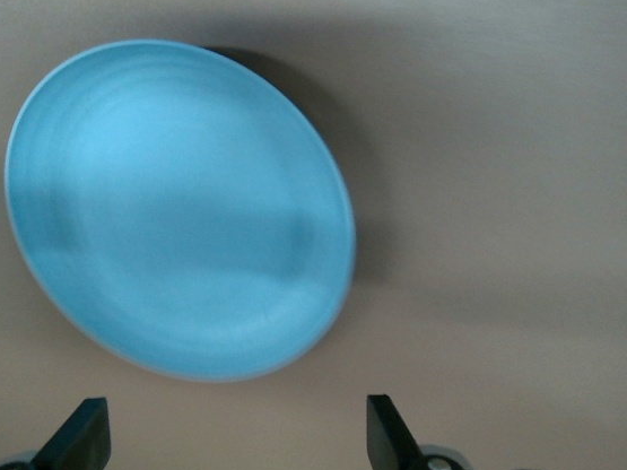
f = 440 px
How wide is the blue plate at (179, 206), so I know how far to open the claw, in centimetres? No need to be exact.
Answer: 21 cm
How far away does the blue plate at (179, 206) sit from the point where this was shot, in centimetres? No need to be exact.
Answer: 25 cm
